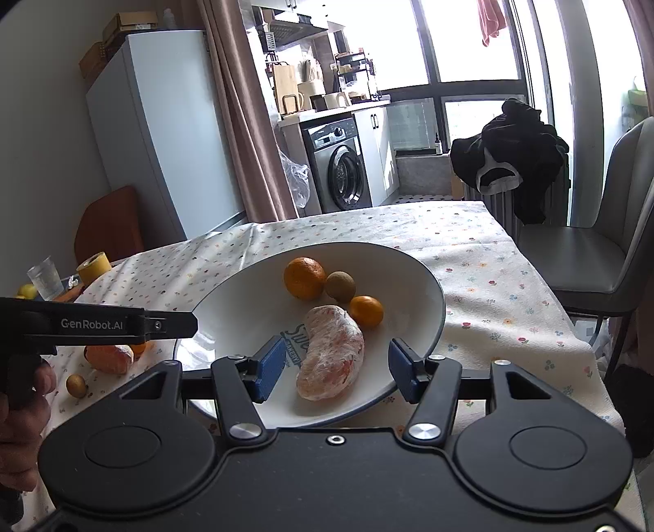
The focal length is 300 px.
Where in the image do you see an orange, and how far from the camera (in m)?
(305, 277), 0.264 m

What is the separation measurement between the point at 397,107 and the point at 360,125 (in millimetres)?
749

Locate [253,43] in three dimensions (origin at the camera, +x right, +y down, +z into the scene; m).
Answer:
(-0.372, -1.014, 1.055)

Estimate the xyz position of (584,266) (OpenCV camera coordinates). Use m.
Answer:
(0.738, -0.012, 0.684)

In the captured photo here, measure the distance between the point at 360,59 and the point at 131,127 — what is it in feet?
7.116

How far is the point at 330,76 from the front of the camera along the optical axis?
2.403 m

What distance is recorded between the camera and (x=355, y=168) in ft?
6.506

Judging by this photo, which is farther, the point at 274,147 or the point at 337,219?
the point at 274,147

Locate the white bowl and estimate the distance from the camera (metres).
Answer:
[425,287], 0.218 metres

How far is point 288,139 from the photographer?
5.020 feet

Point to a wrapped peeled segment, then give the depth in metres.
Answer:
(333,354), 0.191 metres

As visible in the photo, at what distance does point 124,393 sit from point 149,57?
1.204 metres

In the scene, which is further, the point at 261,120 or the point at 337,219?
the point at 261,120

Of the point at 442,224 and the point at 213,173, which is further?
the point at 213,173

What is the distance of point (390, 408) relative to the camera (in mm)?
172

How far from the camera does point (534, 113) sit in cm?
81.0

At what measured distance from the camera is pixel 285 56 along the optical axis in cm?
205.9

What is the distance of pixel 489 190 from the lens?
97.3cm

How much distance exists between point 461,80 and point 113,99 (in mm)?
2460

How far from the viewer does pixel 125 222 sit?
3.172ft
